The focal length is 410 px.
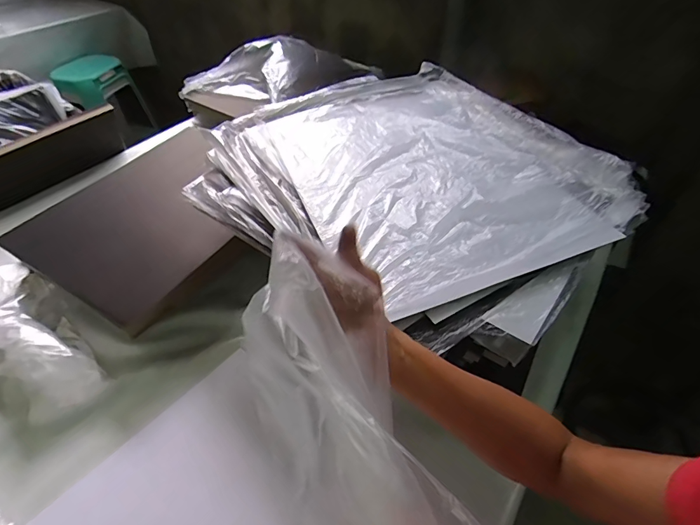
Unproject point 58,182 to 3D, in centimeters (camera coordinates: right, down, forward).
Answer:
(-79.9, -21.8, 111.8)

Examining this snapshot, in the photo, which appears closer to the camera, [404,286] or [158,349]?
[404,286]

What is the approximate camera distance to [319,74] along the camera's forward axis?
1326 millimetres

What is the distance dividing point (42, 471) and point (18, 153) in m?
0.80

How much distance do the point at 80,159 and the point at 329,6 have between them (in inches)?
45.02

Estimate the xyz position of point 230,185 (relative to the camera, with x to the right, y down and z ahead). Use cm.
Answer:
(-20.2, -13.0, 68.9)

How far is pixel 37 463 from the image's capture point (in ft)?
2.01

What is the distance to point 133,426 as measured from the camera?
2.068 feet

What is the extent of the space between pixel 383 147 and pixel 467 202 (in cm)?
19.9

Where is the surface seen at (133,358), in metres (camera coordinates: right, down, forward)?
(-0.388, 0.173, 0.732)

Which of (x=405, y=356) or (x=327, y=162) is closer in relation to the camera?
(x=405, y=356)

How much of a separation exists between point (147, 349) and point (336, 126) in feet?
1.79

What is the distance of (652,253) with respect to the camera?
95.8 cm

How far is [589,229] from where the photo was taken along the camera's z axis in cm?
56.8

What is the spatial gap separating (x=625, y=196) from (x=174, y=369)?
0.75 meters

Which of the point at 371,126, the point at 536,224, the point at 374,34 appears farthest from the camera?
the point at 374,34

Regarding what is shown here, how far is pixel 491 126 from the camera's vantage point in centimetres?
76.7

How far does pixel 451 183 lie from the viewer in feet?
2.10

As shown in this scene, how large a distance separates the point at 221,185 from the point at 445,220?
1.256 ft

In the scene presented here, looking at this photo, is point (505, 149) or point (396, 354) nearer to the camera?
point (396, 354)

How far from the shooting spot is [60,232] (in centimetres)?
82.7

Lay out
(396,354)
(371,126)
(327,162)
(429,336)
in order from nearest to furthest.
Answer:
(396,354) < (429,336) < (327,162) < (371,126)

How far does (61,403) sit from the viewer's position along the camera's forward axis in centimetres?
64.6
